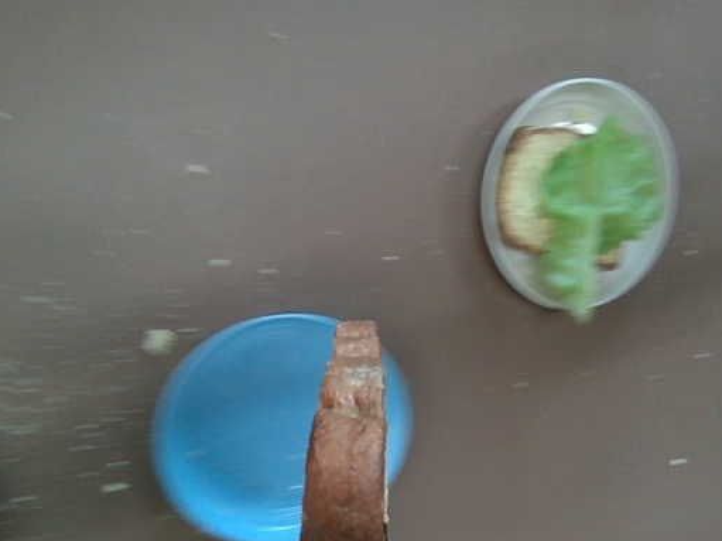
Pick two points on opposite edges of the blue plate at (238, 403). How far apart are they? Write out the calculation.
Real size ≈ 17.8 cm
Edges: (216, 535), (254, 319)
Size in the image = √((254 - 216)² + (535 - 319)²) = 219 px
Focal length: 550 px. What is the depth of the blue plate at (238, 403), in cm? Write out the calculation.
Distance = focal length · real size / size in the image = 550 · 17.8 / 219 = 44.7 cm
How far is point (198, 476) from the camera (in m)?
0.440
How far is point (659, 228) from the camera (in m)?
0.519
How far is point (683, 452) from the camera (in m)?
0.626
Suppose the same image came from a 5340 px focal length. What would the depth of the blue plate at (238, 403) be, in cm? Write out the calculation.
Distance = focal length · real size / size in the image = 5340 · 17.8 / 219 = 434.0 cm
